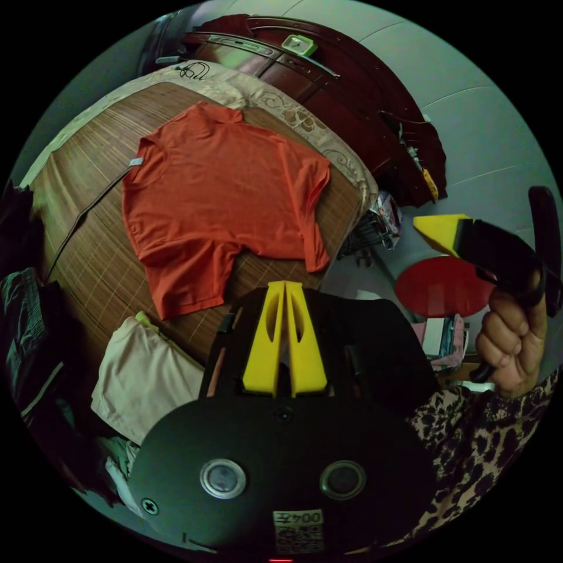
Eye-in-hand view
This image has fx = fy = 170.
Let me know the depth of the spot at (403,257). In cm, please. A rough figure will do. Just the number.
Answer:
205
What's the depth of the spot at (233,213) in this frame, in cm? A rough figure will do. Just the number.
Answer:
62
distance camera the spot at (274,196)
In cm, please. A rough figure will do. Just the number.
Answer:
71
